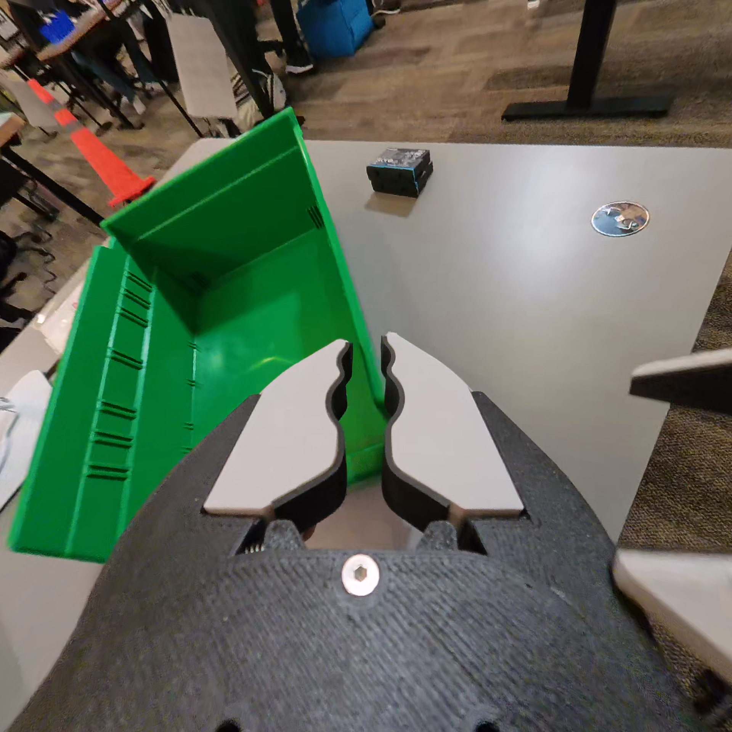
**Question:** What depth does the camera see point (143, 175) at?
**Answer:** approx. 101.4 in

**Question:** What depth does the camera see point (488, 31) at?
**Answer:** approx. 66.1 in

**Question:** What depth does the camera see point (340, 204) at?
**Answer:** approx. 13.7 in

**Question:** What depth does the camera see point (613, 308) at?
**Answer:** approx. 8.0 in

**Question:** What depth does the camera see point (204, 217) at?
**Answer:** approx. 11.9 in

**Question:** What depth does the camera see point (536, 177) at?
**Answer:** approx. 10.6 in

